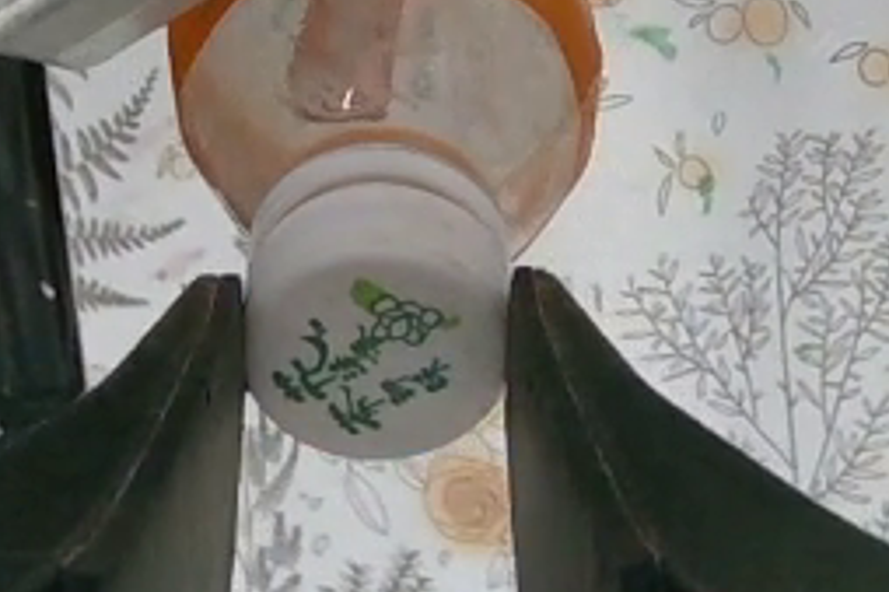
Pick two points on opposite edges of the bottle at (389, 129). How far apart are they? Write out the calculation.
Real size ≈ 5.8 cm
Edges: (170, 49), (564, 194)
Apparent size = √((564 - 170)² + (194 - 49)²) = 420 px
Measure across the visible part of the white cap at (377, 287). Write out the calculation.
Real size ≈ 3.4 cm
Edges: (367, 458), (387, 147)
Apparent size = √((387 - 367)² + (458 - 147)²) = 312 px
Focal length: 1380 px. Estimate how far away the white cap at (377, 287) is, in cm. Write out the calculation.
Depth = focal length × real size / apparent size = 1380 × 3.4 / 312 = 15.0 cm
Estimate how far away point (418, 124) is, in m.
0.17
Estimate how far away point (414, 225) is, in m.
0.14
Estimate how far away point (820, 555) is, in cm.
7.5
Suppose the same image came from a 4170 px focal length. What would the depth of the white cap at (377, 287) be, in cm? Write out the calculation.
Depth = focal length × real size / apparent size = 4170 × 3.4 / 312 = 45.4 cm
